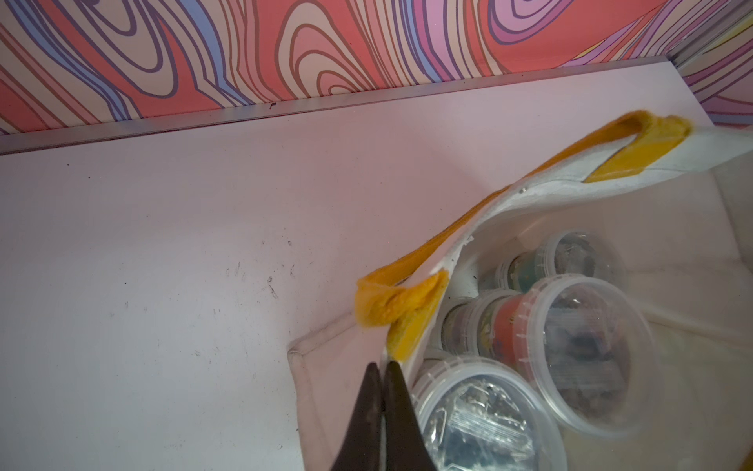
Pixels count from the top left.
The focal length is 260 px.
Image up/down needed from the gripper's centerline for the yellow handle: up
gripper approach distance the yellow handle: 0.01 meters
